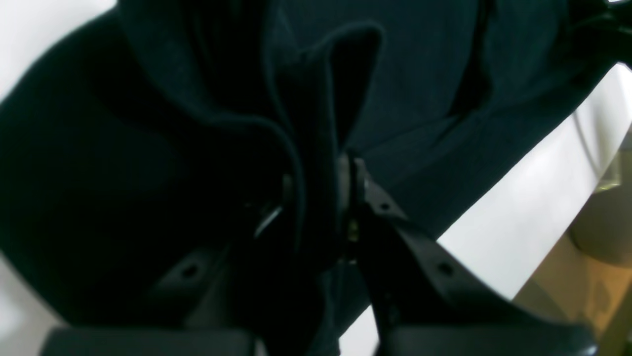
From where the picture was taken, the spot at pixel column 567, row 155 is about 26 centimeters away.
From where the picture was taken, the spot at pixel column 542, row 199 is about 26 centimeters away.
From where the picture was taken, the spot at pixel column 489, row 258 is about 24 centimeters away.
From where the picture was taken, the spot at pixel column 546, row 184 is about 26 centimeters away.
From where the picture was taken, the spot at pixel column 579, row 182 is about 27 centimeters away.
From where the picture was taken, the spot at pixel column 509, row 254 is about 24 centimeters away.
The vector from the spot at pixel column 489, row 258 to the spot at pixel column 591, row 159 has a length of 17 centimeters.
The distance between the lens and the spot at pixel column 591, row 159 is 28 centimeters.
